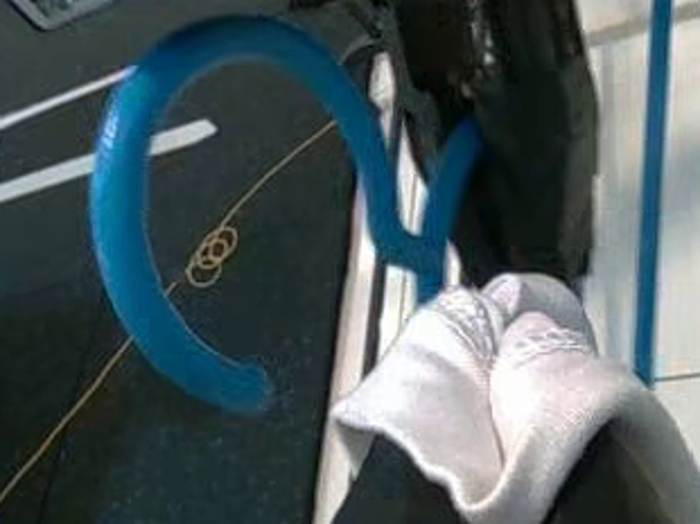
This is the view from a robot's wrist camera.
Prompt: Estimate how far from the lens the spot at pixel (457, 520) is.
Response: 7.1cm

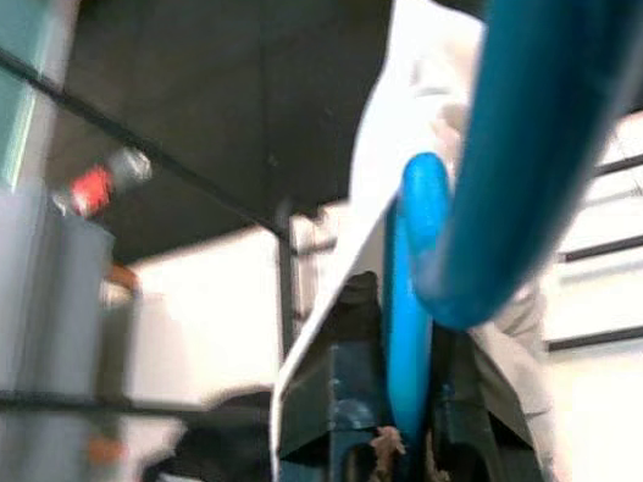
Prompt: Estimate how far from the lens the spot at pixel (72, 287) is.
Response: 89.1cm

